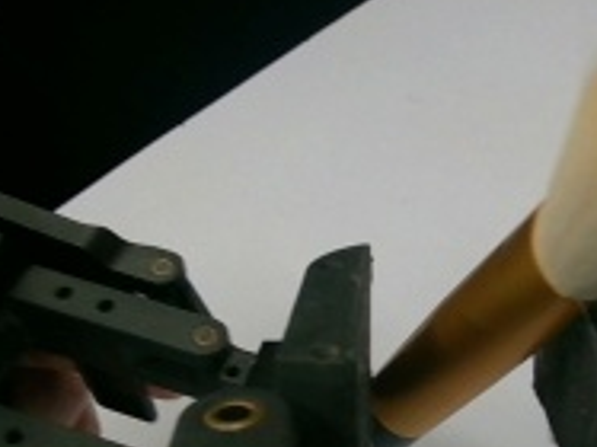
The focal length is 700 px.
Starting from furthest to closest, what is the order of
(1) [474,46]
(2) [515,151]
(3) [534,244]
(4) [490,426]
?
(1) [474,46], (2) [515,151], (4) [490,426], (3) [534,244]

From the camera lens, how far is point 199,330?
5.92 inches

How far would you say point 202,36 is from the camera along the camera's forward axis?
1.253m

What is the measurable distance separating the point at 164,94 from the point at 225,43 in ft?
0.495

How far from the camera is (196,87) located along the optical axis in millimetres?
1267

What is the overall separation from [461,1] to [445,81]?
0.395 feet

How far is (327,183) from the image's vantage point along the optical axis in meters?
0.386

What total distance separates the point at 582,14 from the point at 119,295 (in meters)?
0.366

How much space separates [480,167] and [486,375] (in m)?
0.259

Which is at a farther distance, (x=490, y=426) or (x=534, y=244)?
(x=490, y=426)

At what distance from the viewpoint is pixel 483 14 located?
1.564 ft

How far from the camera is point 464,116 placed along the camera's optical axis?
1.251 ft

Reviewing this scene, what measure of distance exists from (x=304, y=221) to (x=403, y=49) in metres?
0.184

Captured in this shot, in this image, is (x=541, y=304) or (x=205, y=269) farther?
(x=205, y=269)

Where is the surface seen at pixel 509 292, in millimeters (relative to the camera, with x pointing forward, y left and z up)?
(81, -25, -8)

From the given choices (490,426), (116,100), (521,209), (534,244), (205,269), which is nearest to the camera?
(534,244)

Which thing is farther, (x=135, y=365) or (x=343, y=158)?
(x=343, y=158)

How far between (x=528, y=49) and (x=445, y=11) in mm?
115

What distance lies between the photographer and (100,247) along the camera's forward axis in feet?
0.549

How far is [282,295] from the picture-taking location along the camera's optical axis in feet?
1.069

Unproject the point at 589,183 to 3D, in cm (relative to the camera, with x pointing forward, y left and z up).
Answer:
(6.3, -2.7, 0.4)

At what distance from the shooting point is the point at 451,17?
495 millimetres

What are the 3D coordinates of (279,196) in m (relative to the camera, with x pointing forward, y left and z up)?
(0.398, 0.009, 0.015)
